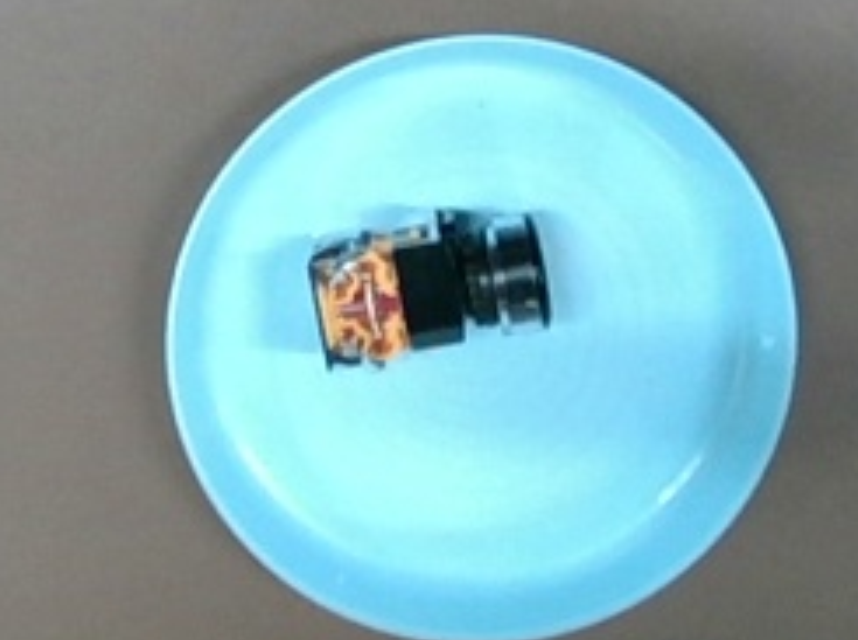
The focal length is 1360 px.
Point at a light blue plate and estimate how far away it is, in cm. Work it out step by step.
Pixel: (506, 487)
Opposite edges: (169, 339), (793, 339)
Span in pixels = 793 − 169 = 624 px
Actual span ≈ 18.6 cm
Depth = focal length × actual span / span in pixels = 1360 × 18.6 / 624 = 40.5 cm
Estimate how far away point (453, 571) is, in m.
0.43
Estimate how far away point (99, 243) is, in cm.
41.7
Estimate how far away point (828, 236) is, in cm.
41.6
